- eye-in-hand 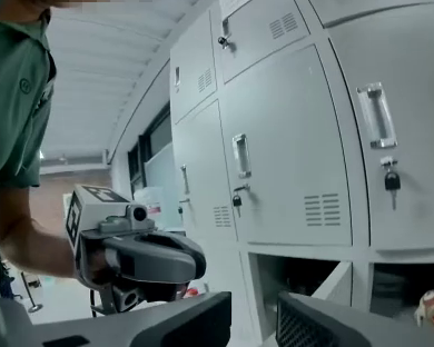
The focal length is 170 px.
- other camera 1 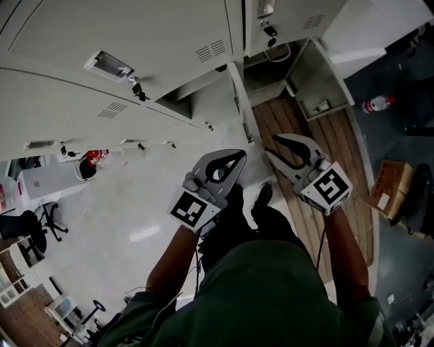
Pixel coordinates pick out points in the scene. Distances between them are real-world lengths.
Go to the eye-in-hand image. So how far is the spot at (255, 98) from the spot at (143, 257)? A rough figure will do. 391 millimeters.
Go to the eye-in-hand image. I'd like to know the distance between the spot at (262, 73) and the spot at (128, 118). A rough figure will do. 3035 millimeters.
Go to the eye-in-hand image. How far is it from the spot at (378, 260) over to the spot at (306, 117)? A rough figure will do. 297 millimeters.
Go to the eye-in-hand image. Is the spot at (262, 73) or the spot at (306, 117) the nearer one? The spot at (306, 117).
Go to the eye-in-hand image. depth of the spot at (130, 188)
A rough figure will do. 3907 millimeters.
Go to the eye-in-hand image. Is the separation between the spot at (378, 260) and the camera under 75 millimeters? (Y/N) N.
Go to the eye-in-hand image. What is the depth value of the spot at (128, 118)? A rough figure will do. 2842 millimeters.
